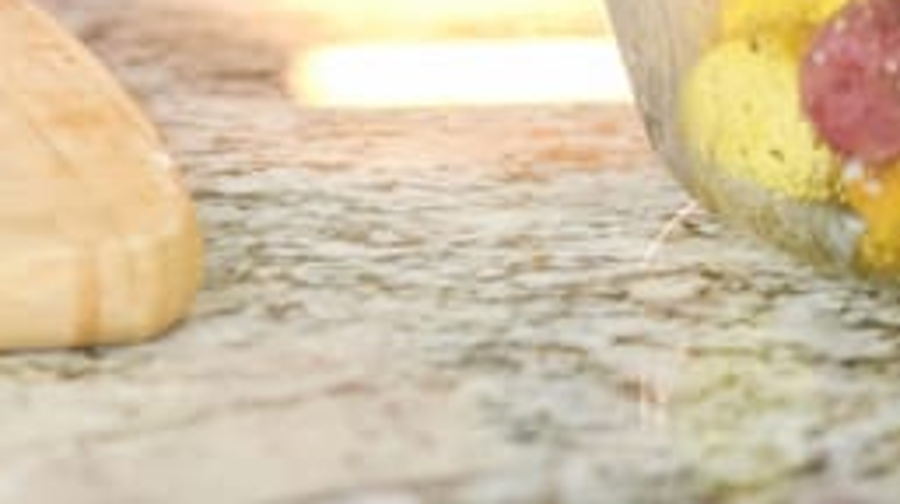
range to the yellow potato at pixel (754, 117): 78 cm
